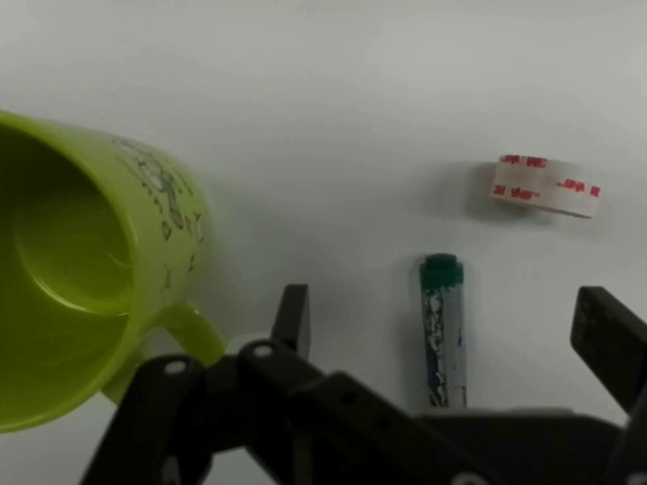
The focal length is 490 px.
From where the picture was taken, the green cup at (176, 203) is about 18.0 centimeters away.
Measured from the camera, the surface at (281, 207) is 22.7 centimeters away.
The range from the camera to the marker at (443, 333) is 21.8 centimeters.
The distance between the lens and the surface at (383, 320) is 23.6 centimeters.
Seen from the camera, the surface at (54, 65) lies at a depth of 21.5 centimeters.
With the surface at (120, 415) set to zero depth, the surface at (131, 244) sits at 3.5 centimeters.
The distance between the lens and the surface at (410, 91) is 22.1 centimeters.
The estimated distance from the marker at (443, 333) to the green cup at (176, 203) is 12.5 centimeters.
